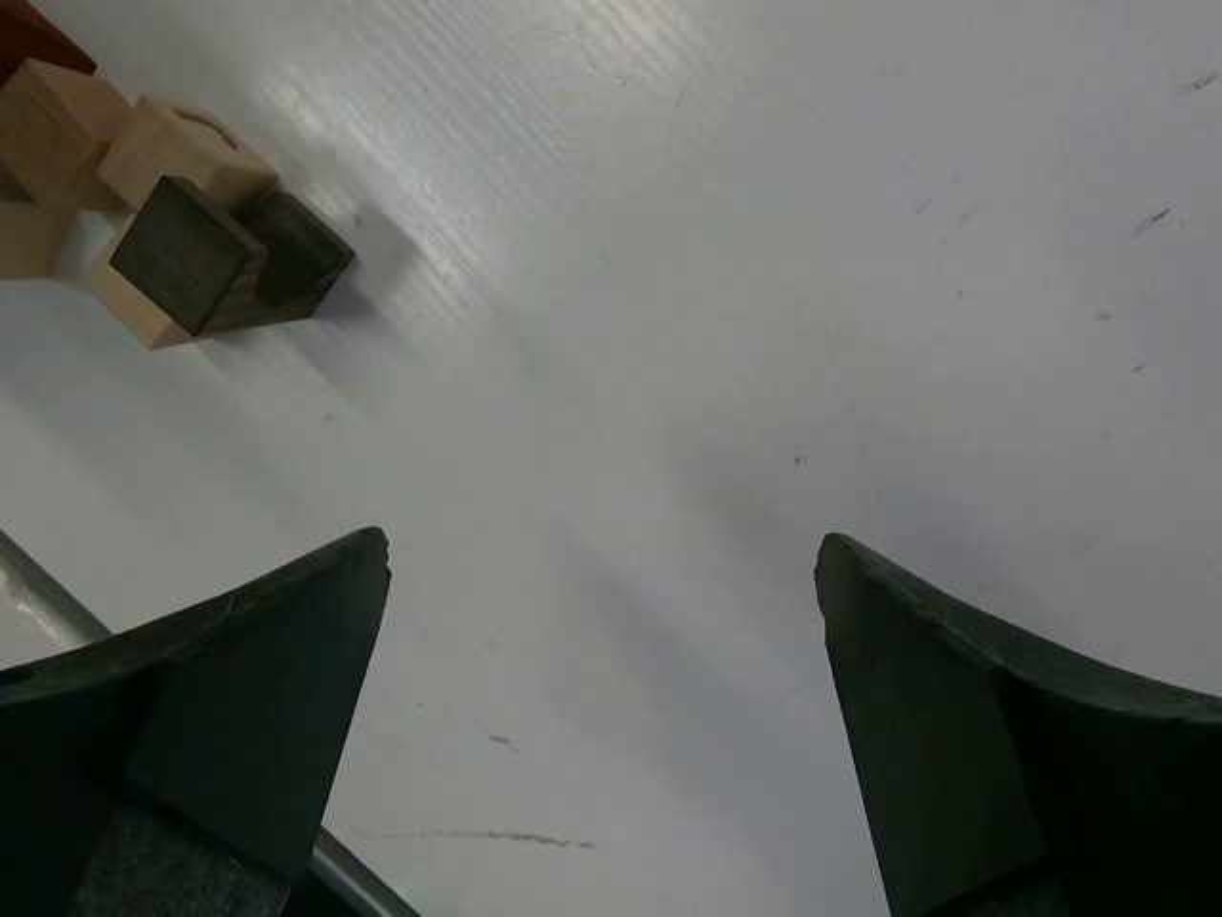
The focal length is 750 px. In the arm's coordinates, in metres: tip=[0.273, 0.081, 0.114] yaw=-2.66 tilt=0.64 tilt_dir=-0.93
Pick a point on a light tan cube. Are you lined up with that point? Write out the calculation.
Light tan cube: pixel (167, 138)
Where the gripper would land, going straight down: (651, 433)
Error right in the image: about -0.137 m
Error up in the image: about 0.091 m
Image right, in the arm's axes = (cos(yaw), sin(yaw)) = (cos(-2.66), sin(-2.66)) = (-0.886, -0.463)
Image up, in the arm's axes = (-sin(yaw), cos(yaw)) = (0.463, -0.886)
Move = error right * image right + error up * image up = -0.137 * (-0.886, -0.463) + 0.091 * (0.463, -0.886) = (0.164, -0.017) m
Goal = tip + move = (0.273, 0.081) + (0.164, -0.017) = (0.437, 0.064) m
Length of the move = sqrt(0.164^2 + (-0.017)^2) = 0.165 m
Lined up (within 0.02 m)? 0.165 >= 0.02, so no
